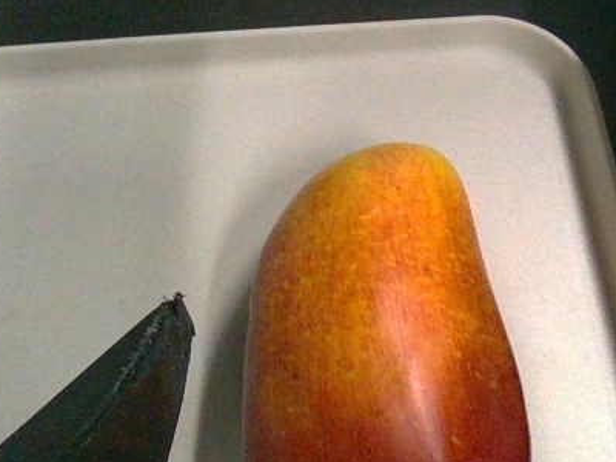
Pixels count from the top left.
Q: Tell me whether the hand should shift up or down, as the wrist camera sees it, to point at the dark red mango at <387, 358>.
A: down
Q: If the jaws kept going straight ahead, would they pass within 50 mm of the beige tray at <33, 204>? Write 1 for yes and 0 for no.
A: 0
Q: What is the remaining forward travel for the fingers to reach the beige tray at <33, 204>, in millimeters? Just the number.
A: 91
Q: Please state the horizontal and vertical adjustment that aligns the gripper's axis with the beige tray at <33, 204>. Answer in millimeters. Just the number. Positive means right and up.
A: (-119, -34)
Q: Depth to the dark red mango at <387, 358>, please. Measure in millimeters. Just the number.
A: 112
